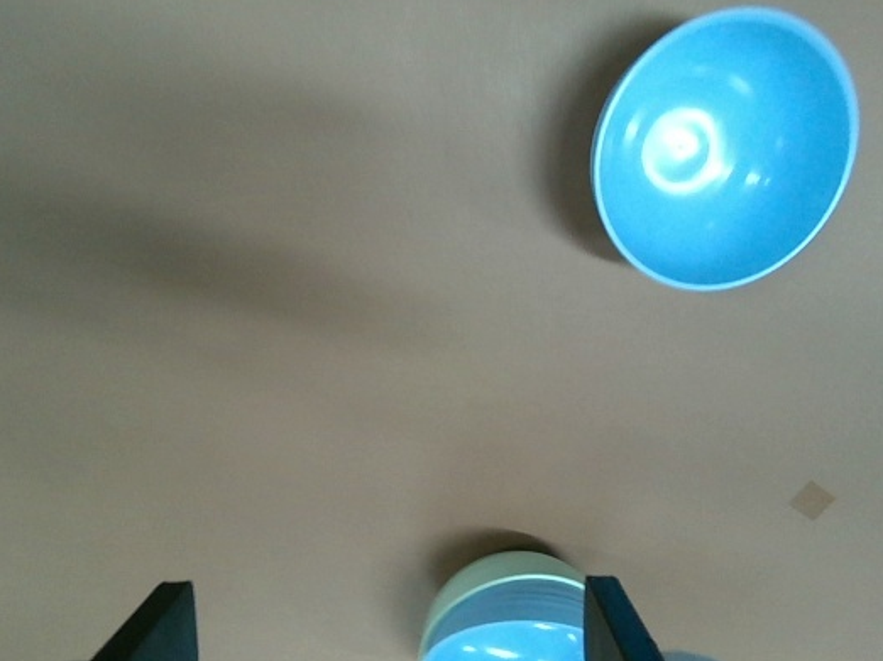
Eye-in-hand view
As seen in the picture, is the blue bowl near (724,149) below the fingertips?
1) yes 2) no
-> 2
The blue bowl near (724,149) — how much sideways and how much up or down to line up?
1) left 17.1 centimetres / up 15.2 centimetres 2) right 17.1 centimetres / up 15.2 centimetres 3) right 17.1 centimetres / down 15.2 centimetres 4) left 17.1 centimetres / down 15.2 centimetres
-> 2
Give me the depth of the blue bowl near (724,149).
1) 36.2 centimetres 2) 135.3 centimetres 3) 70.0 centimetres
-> 1
